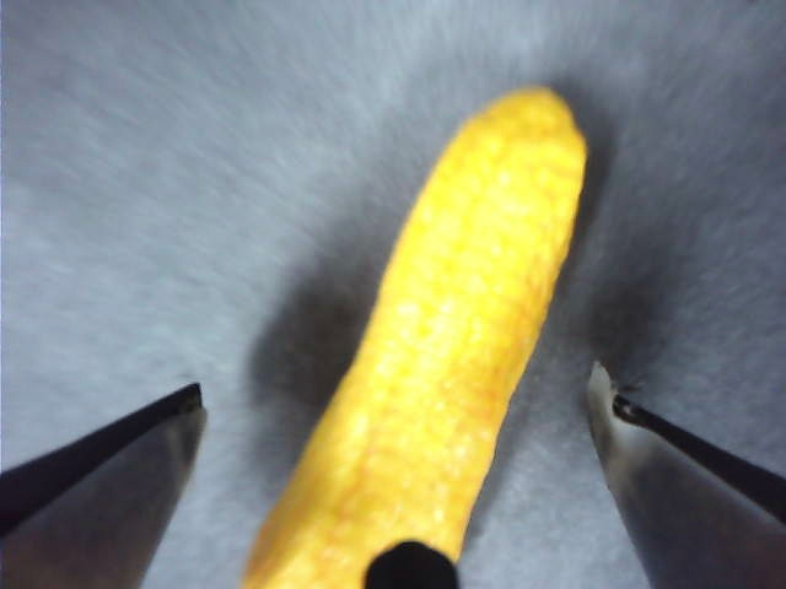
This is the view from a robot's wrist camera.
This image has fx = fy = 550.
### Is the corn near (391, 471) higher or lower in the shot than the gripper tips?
In the shot, the corn near (391, 471) appears lower than the gripper tips.

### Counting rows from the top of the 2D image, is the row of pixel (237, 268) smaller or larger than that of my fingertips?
The row number is smaller for pixel (237, 268).

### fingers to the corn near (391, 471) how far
The corn near (391, 471) is 0.028 meters away.

